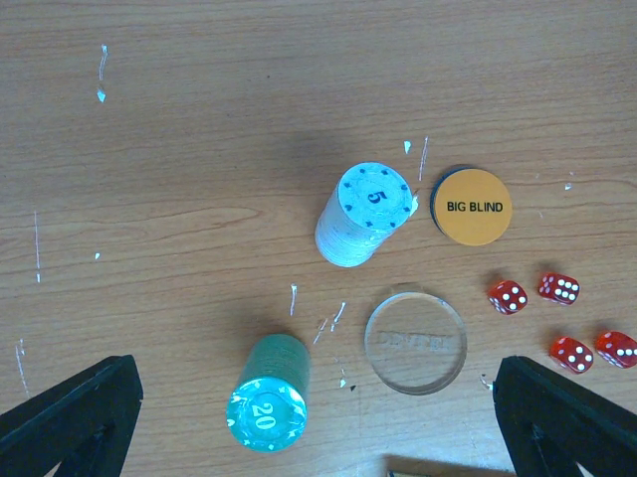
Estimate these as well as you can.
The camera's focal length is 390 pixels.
Q1. Do you know how wide the orange Big Blind disc is? Use centimeters. Use a full sentence.
A1. Side to side, the width of the orange Big Blind disc is about 5.0 cm.

Q2. Give me the depth of the red die seen at (615, 347). Use centimeters. Use a full sentence.
A2. In this image, the depth of the red die seen at (615, 347) is roughly 22.6 cm.

Q3. Looking at this photo, what's the depth of the orange Big Blind disc? Use centimeters. Use a full sentence.
A3. Seen from the camera, the orange Big Blind disc lies at a depth of 24.1 cm.

Q4. Between the orange Big Blind disc seen at (472, 209) and the red die seen at (615, 347), how far is it? Use centimeters. Use a full sentence.
A4. Taking depth into account, the red die seen at (615, 347) and the orange Big Blind disc seen at (472, 209) are 11.5 cm apart.

